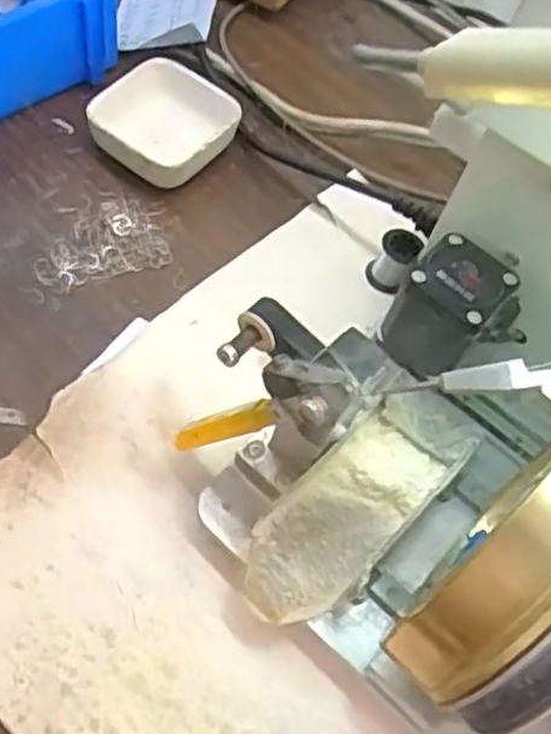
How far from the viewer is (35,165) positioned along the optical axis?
1.726 feet

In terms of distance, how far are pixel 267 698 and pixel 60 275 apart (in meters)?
0.270

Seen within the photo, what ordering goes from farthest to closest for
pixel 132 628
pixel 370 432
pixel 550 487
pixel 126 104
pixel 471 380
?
1. pixel 126 104
2. pixel 370 432
3. pixel 132 628
4. pixel 471 380
5. pixel 550 487

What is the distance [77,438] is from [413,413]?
0.178 m

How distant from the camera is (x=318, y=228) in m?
0.532

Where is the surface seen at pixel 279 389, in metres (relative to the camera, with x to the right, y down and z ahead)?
(0.001, 0.009, 0.327)

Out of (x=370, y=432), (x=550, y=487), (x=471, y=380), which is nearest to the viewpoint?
(x=550, y=487)

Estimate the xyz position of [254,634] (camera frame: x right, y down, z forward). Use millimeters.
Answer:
(-11, 131, 393)

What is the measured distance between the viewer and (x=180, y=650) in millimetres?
383

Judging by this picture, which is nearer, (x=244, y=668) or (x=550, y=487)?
(x=550, y=487)

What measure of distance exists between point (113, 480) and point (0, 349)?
4.37 inches

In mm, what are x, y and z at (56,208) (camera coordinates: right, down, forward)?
(-146, -105, 513)

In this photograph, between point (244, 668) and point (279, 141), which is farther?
point (279, 141)

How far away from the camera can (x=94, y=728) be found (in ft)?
1.177

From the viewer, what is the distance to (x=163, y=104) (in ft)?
1.722

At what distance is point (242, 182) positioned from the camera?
21.38 inches

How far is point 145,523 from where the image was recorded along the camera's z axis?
40.6 centimetres

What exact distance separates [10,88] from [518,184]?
0.347 metres

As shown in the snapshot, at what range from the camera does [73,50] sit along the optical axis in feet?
1.776

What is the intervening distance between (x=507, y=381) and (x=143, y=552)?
0.686ft

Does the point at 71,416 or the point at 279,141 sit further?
the point at 279,141

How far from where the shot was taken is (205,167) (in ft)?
1.768
